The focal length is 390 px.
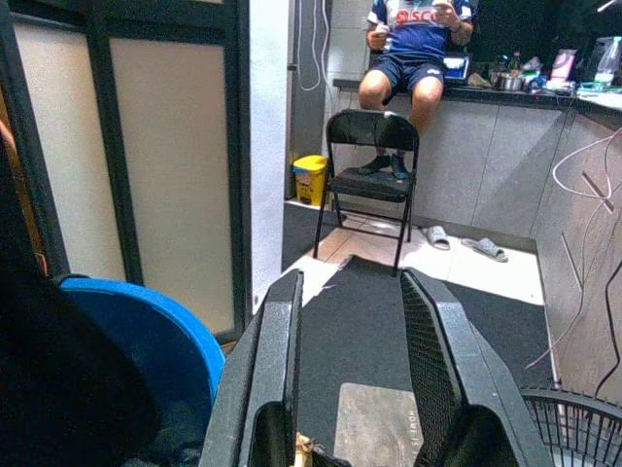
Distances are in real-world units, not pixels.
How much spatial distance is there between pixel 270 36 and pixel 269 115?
0.206m

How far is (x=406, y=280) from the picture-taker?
102 mm

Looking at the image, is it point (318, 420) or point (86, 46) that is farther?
point (318, 420)

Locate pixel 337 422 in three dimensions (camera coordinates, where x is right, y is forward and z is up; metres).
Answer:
(0.070, 1.037, -0.510)

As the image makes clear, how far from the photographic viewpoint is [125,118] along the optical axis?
84.6 cm

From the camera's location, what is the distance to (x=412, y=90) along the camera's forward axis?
1.738 meters

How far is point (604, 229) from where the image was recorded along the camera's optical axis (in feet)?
3.507

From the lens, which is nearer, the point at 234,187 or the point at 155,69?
the point at 155,69

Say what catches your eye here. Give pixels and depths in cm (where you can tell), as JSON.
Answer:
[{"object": "small yellow bin", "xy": [309, 178]}, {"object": "person", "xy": [419, 39], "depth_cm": 175.4}, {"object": "black folding chair", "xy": [370, 157]}]

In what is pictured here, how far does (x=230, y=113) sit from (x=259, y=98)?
4.12 inches

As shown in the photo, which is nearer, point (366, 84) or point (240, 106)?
point (240, 106)

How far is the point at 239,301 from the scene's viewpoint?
122.4 cm

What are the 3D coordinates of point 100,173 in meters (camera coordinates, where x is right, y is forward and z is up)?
(-0.451, 0.841, 0.119)

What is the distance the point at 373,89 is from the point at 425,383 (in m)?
1.755

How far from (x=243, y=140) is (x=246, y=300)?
49.1cm

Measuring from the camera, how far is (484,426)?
67 mm

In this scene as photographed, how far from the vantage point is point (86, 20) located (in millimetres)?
767

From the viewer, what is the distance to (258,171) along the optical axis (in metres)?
1.143
